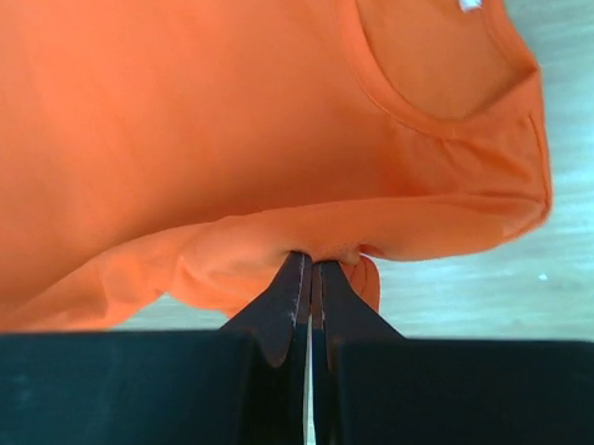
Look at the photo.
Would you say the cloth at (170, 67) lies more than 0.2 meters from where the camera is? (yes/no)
yes
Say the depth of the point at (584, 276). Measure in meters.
0.276 meters
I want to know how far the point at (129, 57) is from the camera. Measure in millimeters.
329 millimeters
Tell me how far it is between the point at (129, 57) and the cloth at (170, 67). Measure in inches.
1.3 inches
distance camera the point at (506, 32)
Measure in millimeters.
254 millimeters
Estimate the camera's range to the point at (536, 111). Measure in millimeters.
253 millimeters
